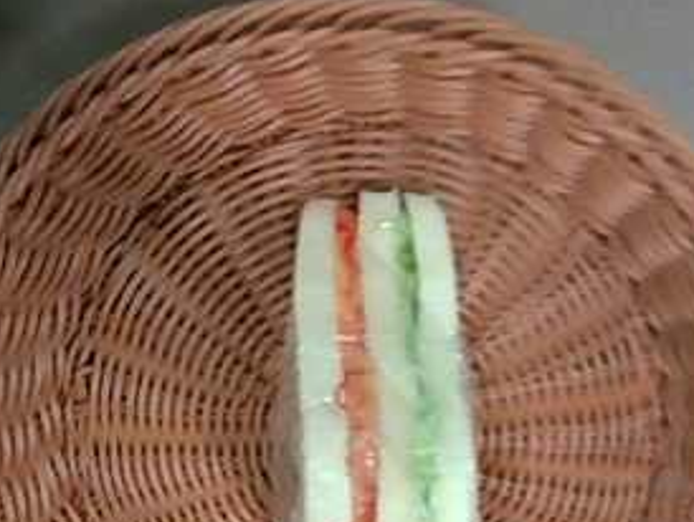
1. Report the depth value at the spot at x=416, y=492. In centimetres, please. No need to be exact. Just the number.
27
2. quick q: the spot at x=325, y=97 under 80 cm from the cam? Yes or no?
yes
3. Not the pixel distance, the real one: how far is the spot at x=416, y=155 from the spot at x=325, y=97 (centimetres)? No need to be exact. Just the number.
4
